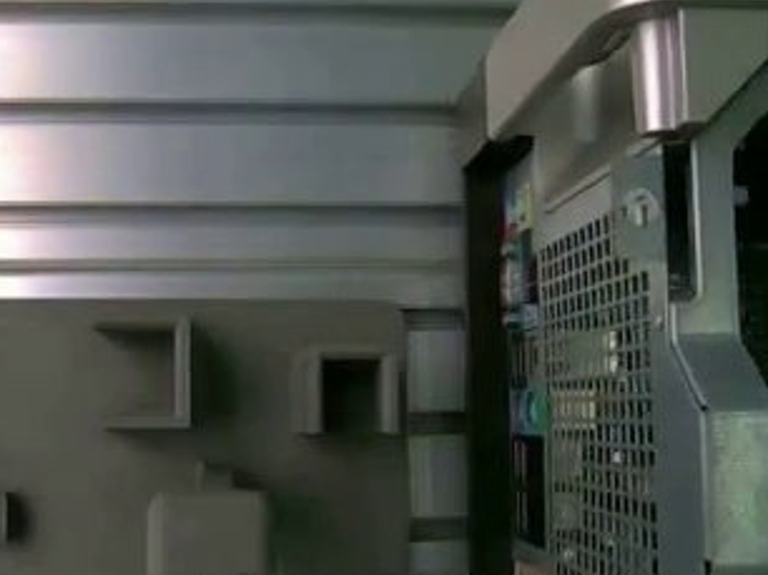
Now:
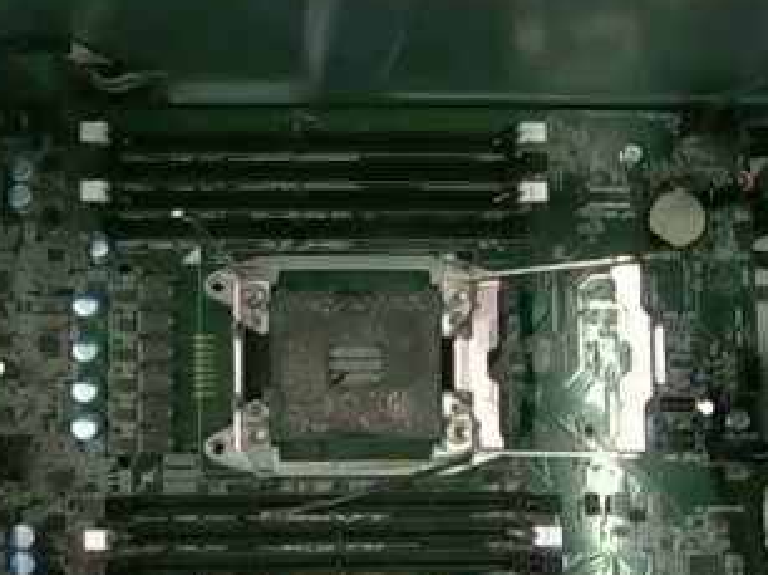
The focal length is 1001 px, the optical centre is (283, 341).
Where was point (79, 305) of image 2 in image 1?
hidden
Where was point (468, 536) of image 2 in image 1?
out of view
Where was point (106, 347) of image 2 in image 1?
hidden
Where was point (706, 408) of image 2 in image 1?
out of view
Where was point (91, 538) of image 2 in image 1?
hidden
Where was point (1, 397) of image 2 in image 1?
hidden
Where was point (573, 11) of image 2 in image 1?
out of view
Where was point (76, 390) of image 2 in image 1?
hidden
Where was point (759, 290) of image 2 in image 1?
out of view
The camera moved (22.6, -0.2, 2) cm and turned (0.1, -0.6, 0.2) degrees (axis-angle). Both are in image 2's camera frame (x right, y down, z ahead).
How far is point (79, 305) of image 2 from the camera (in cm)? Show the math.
Same point in image 1: hidden, so can't triangulate
Depth by eye ≈ 33.5 cm
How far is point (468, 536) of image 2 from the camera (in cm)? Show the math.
Same point in image 1: out of view, so can't triangulate
Depth by eye ≈ 33.9 cm
